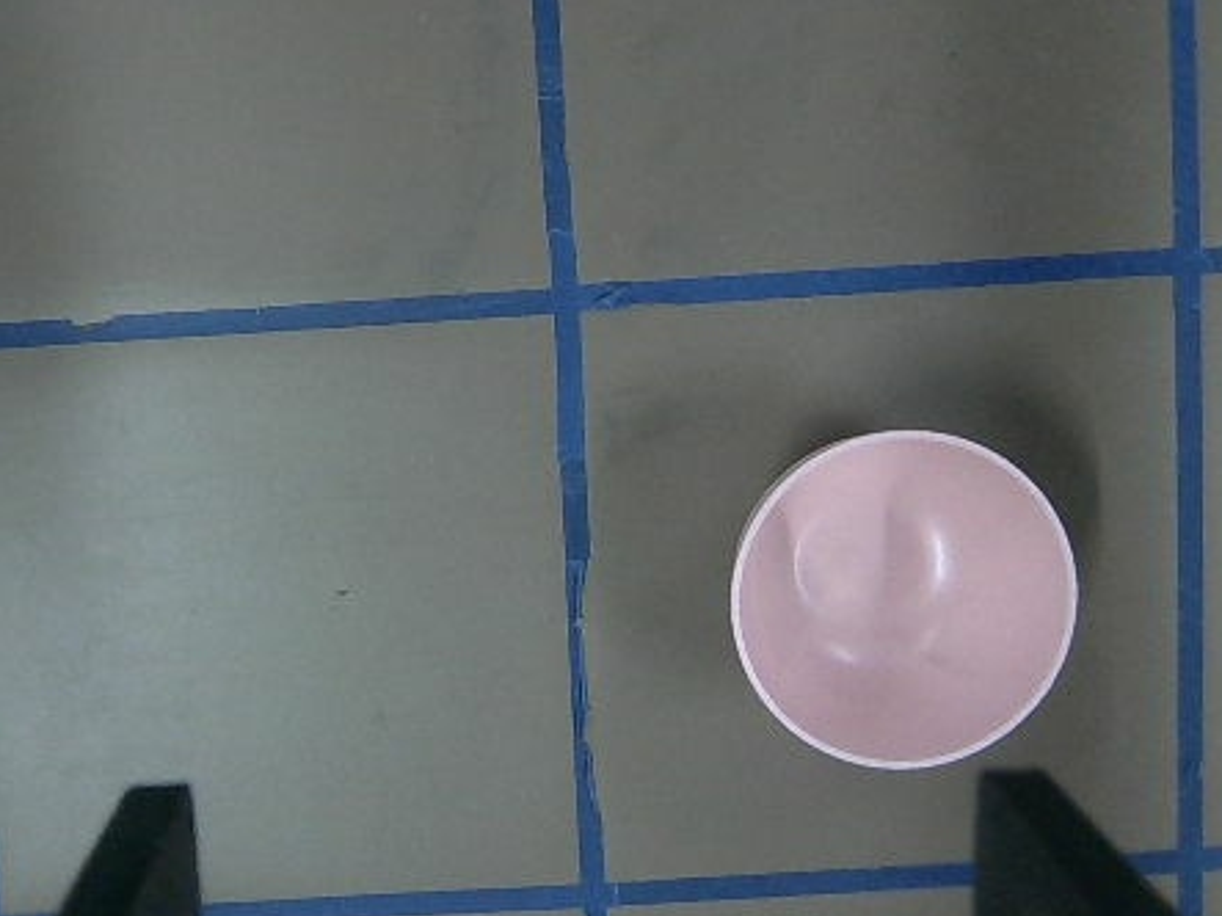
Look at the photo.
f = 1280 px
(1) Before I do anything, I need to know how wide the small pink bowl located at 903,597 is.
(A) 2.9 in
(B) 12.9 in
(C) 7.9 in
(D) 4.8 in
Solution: D
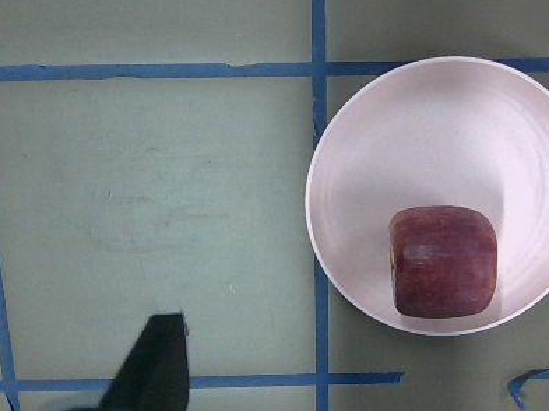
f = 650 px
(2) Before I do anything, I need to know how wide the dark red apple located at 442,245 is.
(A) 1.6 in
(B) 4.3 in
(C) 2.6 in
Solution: C
